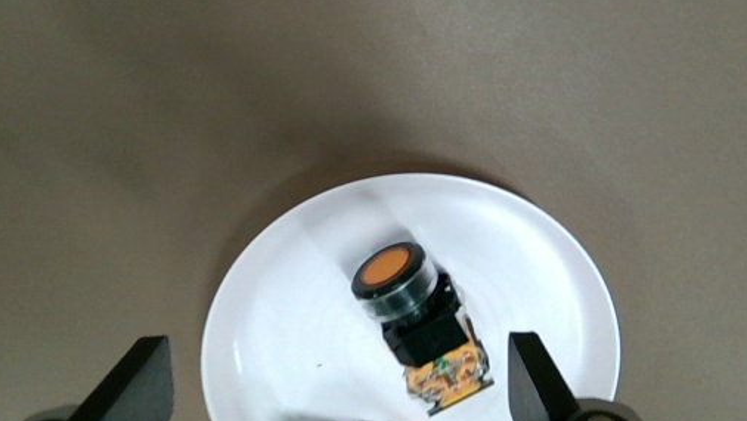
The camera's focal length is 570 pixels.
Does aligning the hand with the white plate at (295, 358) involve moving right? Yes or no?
No.

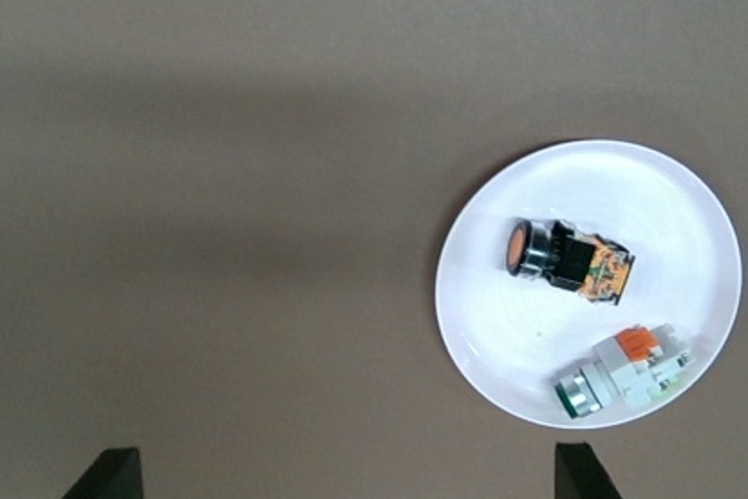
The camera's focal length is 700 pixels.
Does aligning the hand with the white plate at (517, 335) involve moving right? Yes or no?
Yes.

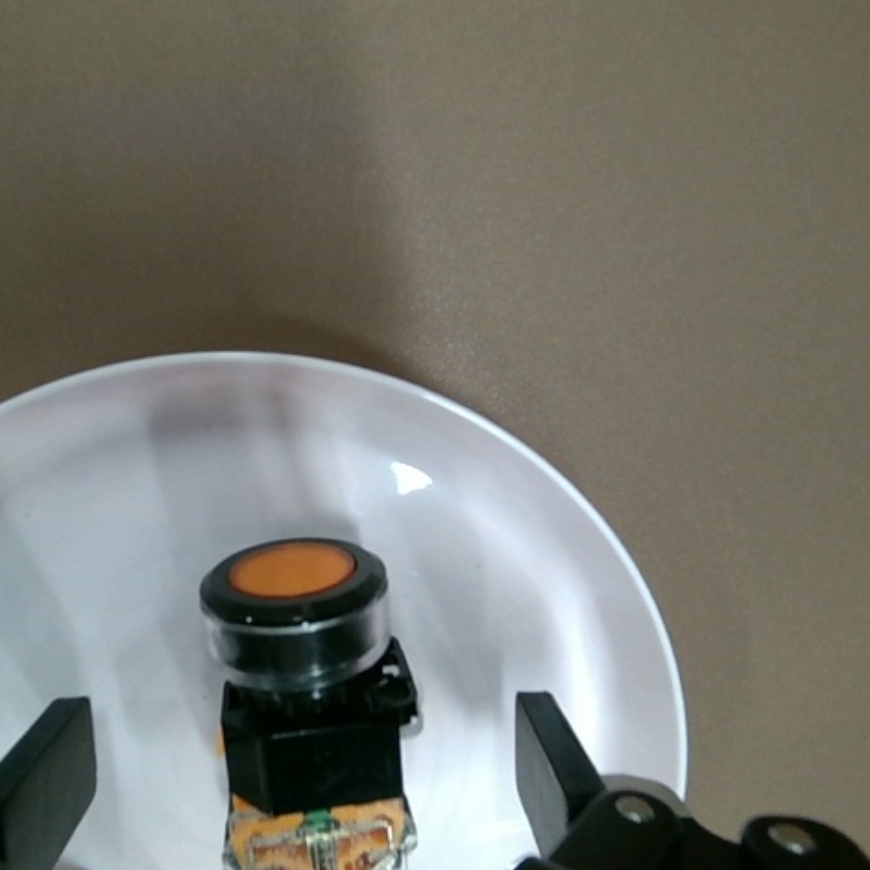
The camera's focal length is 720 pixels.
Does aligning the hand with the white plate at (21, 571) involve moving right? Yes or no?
No.

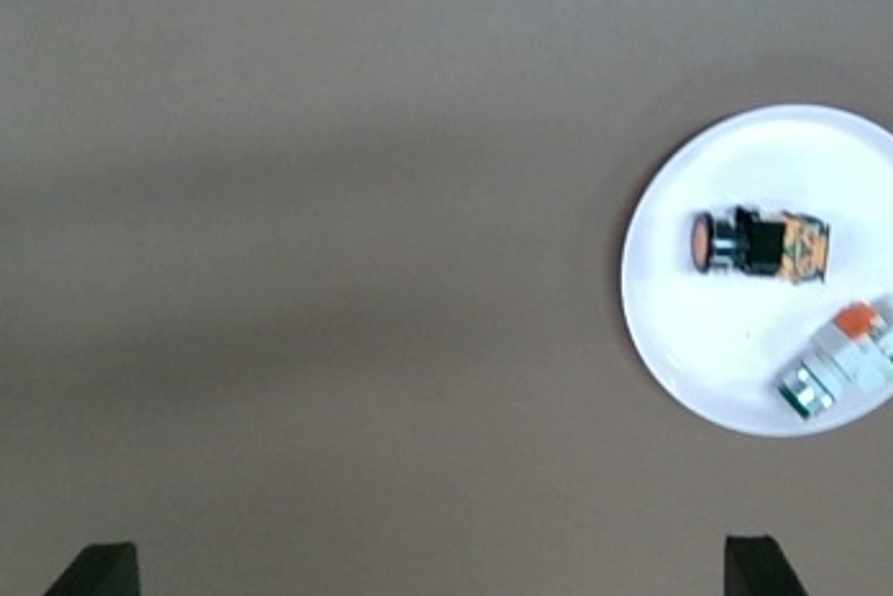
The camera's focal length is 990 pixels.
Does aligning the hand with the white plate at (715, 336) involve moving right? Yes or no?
Yes.

